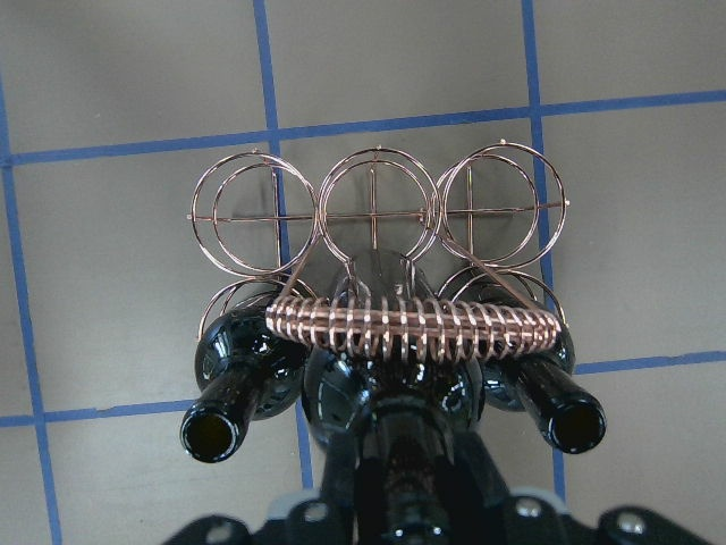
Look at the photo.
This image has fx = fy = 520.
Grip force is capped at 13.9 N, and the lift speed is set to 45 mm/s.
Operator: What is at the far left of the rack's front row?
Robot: A dark glass bottle
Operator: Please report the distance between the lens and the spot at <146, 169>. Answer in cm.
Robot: around 47.2 centimeters
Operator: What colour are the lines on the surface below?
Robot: The lines are blue.
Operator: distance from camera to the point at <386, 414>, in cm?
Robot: around 16.0 centimeters
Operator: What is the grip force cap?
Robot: The grip force cap is 13.9 N.
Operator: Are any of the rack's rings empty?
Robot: Yes, the back three are.
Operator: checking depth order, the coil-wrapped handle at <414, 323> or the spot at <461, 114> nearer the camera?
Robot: the coil-wrapped handle at <414, 323>
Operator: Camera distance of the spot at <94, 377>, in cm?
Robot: around 48.7 centimeters
